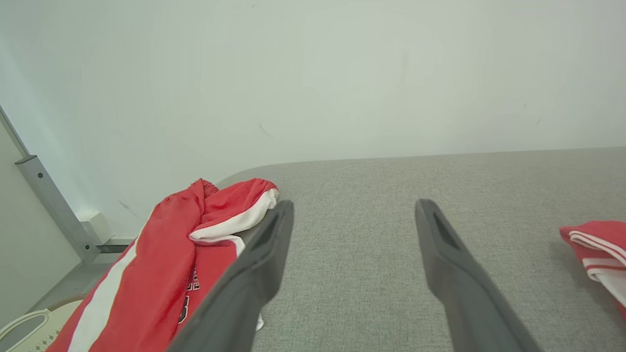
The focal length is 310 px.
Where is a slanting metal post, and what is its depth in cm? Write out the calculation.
Location: (29, 164)
Edges: (25, 157), (92, 260)
Span in the image = sqrt((92 - 25)**2 + (260 - 157)**2) = 123 px
Actual span ~ 30.7 cm
Distance = focal length * actual span / span in the image = 310 * 30.7 / 123 = 77.4 cm
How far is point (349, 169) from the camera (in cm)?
47.7
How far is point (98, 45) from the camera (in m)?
0.645
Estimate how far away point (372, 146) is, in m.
0.683
